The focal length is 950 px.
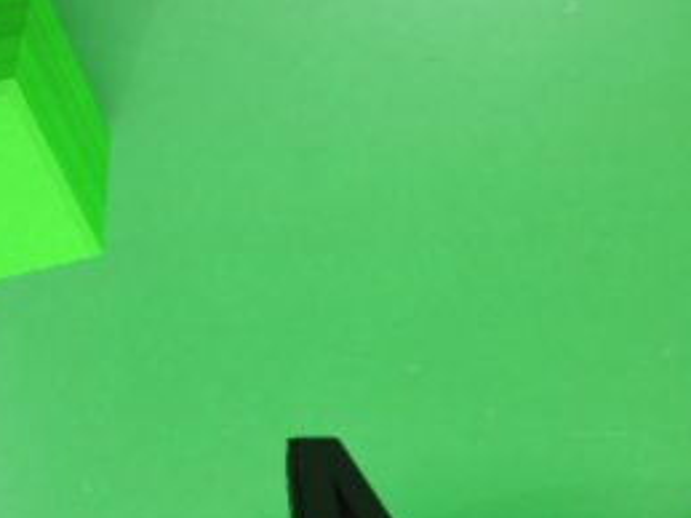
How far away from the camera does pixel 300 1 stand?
0.15 m

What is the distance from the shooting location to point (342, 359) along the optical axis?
210 mm

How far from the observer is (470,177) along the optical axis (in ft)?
0.59

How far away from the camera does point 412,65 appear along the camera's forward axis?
16.0cm

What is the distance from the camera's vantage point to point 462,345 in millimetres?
212
